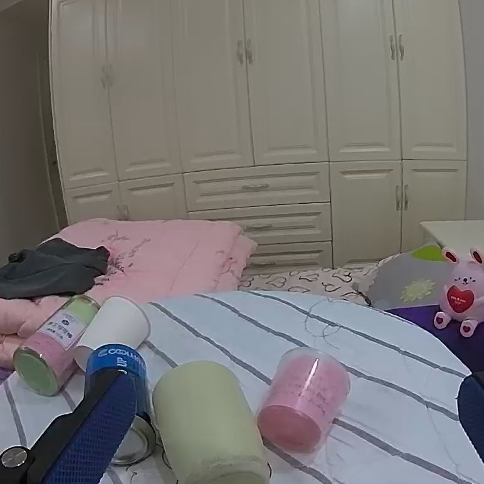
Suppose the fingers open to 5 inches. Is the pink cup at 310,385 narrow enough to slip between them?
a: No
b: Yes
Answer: b: Yes
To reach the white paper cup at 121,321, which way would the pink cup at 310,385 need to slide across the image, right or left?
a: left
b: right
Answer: a: left
